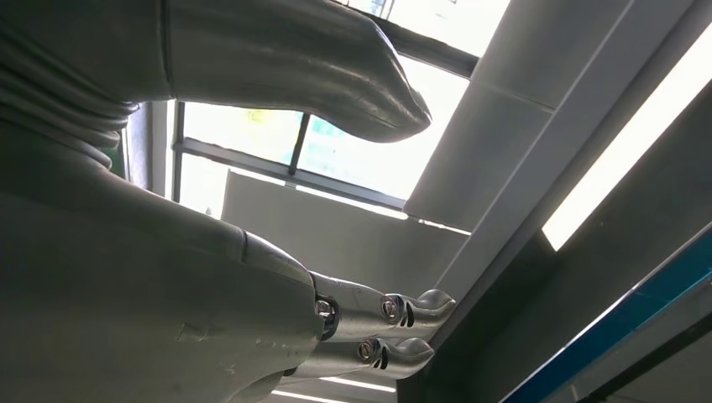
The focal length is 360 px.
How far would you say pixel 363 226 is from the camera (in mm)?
3105

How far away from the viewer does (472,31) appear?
7.559 ft

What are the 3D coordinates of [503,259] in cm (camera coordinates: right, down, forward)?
(122.4, 44.7, 300.3)

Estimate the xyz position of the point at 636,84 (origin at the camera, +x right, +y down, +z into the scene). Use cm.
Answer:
(163.7, -71.0, 208.8)

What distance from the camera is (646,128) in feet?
5.317

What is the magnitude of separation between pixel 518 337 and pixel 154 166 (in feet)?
10.495

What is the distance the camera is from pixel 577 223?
205.9cm

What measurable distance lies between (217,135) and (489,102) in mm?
2031

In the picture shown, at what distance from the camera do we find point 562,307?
2656 millimetres

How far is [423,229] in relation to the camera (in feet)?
10.101

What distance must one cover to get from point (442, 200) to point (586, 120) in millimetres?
1093

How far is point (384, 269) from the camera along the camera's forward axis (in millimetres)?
3393

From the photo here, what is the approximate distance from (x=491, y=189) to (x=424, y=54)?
1108 mm

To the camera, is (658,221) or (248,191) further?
(248,191)

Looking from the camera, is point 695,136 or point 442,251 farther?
point 442,251

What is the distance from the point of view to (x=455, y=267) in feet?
10.625

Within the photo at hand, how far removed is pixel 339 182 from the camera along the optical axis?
305.5 centimetres

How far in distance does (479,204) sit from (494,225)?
240 millimetres

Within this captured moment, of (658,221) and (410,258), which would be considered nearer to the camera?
(658,221)

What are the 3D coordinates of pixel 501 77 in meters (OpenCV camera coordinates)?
(0.905, -0.799, 2.239)

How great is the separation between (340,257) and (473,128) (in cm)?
163.8
